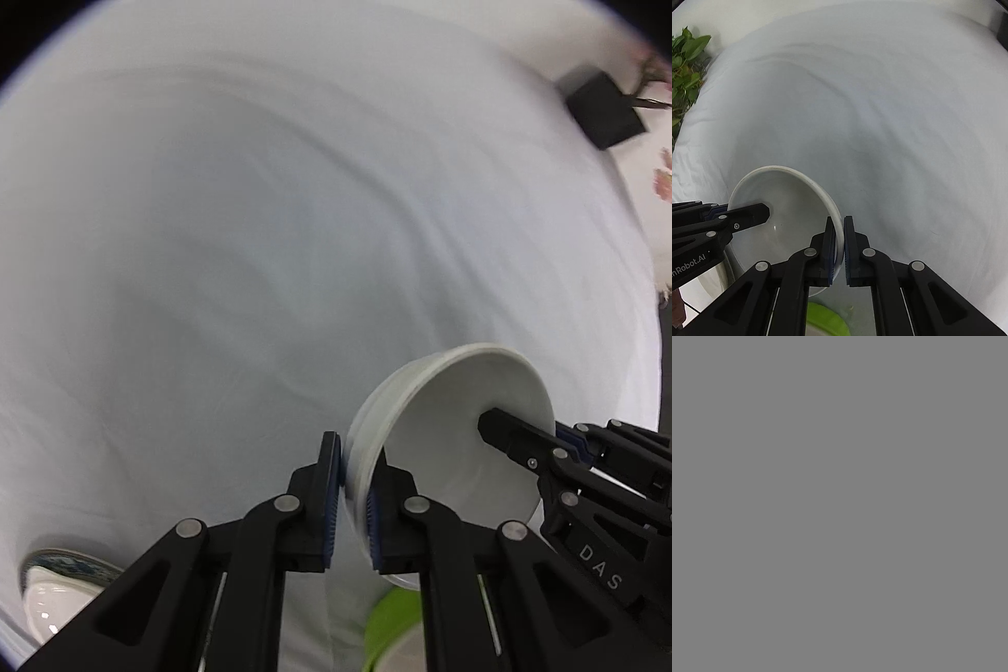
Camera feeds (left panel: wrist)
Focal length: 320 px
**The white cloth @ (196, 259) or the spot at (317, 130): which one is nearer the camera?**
the white cloth @ (196, 259)

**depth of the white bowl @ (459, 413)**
15.1 cm

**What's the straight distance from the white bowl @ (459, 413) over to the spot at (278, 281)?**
12.1 cm

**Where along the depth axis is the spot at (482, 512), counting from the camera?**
13.7 cm

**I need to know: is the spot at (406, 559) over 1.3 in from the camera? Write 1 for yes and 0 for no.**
1

